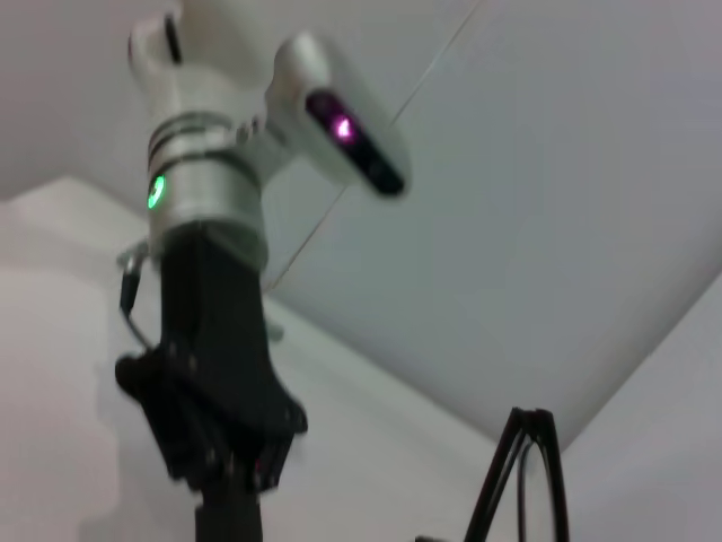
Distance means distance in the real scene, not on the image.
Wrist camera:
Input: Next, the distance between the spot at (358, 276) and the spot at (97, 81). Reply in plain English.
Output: The distance from the spot at (358, 276) to the spot at (97, 81) is 12.6 in.
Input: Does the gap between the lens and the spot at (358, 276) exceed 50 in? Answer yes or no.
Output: no
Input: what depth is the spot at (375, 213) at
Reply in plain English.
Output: From the viewpoint of this photo, the spot at (375, 213) is 27.5 in away.
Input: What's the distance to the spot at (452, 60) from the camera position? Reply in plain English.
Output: Measured from the camera, the spot at (452, 60) is 25.5 in away.
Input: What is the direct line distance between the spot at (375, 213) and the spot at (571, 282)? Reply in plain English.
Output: A straight line from the spot at (375, 213) to the spot at (571, 282) would be 8.9 in long.
